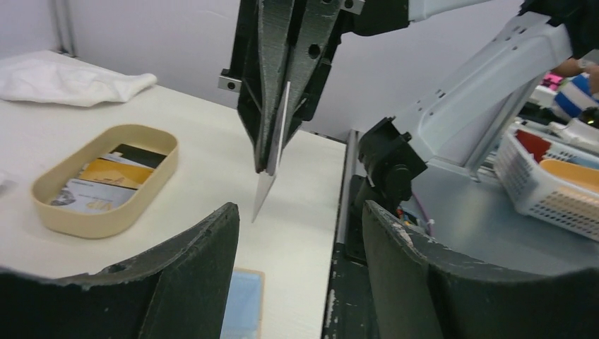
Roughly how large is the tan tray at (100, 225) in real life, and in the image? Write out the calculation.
True size ~ 18.8 cm
Opposite edges: (47, 227), (175, 138)
Apparent size = sqrt((175 - 47)**2 + (227 - 138)**2) = 156 px
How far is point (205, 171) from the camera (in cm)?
47.3
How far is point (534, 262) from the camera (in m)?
0.494
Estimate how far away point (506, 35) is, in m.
0.351
